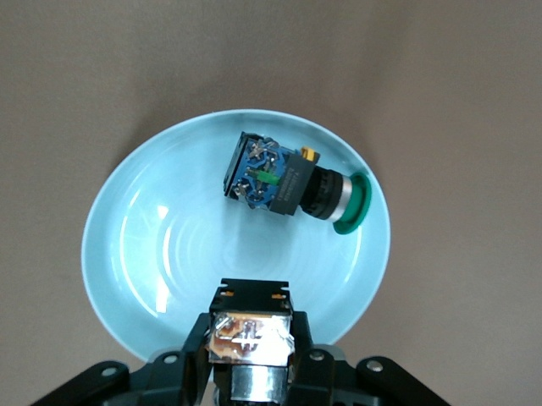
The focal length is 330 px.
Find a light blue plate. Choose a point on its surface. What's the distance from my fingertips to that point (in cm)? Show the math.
Where the fingertips would meet: at (253, 330), depth ≈ 16.4 cm
Light blue plate: at (164, 236), depth ≈ 19.8 cm
Forward = object depth − fingertip depth = 19.8 − 16.4 = 3.4 cm
Right of the fingertips ≈ -5.5 cm
Down from the fingertips ≈ -4.4 cm
Straight-line distance = √(forward² + right² + down²) = √(3.4² + (-5.5)² + (-4.4)²) = 7.8 cm
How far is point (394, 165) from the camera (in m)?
0.213
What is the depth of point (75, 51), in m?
0.157
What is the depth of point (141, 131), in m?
0.176
